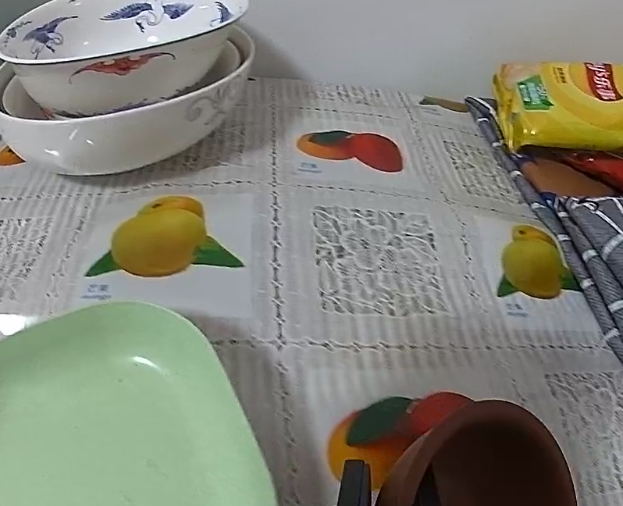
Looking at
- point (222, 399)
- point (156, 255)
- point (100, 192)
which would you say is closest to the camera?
point (222, 399)

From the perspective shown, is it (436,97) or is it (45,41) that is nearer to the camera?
(45,41)

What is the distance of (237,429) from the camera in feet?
0.539

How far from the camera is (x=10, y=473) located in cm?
16.2

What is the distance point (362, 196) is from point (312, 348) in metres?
0.130

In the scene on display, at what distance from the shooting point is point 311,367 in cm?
23.0

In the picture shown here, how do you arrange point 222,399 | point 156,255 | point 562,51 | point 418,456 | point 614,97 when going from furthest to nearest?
point 562,51
point 614,97
point 156,255
point 222,399
point 418,456

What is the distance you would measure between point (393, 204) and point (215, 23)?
0.645ft

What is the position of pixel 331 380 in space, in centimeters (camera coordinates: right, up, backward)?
(0.9, -6.2, -22.7)

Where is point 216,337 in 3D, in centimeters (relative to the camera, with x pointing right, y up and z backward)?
(-4.8, -4.1, -23.4)

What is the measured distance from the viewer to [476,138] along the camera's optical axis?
424 mm

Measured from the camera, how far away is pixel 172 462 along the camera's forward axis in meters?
0.177

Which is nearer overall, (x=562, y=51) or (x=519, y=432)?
(x=519, y=432)

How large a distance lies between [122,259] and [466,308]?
0.201m

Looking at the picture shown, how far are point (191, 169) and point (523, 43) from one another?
1.199 feet

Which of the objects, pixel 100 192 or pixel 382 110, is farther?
pixel 382 110

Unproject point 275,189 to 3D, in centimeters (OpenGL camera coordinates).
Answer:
(-2.4, 4.3, -31.8)

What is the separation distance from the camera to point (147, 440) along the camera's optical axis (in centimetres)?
18.2

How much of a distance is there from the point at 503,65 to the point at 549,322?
0.909ft

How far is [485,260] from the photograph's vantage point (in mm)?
303

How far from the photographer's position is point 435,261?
29.4 centimetres

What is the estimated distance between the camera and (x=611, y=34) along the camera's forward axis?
0.432 m

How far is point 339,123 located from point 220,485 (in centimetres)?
30.7
